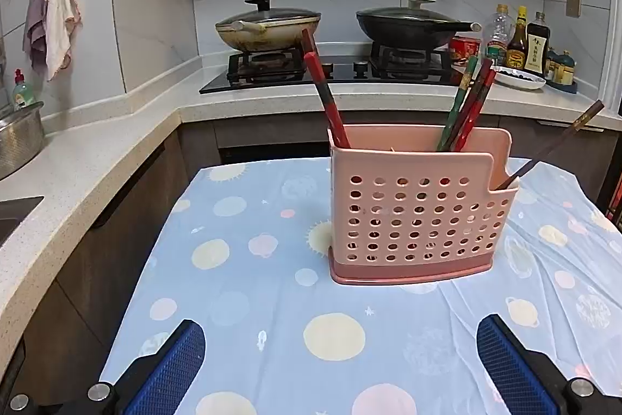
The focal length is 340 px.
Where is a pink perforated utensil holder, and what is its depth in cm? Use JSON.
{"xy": [414, 215], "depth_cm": 29.0}
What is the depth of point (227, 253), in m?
0.369
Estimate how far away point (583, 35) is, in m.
0.842
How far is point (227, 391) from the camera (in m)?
0.235
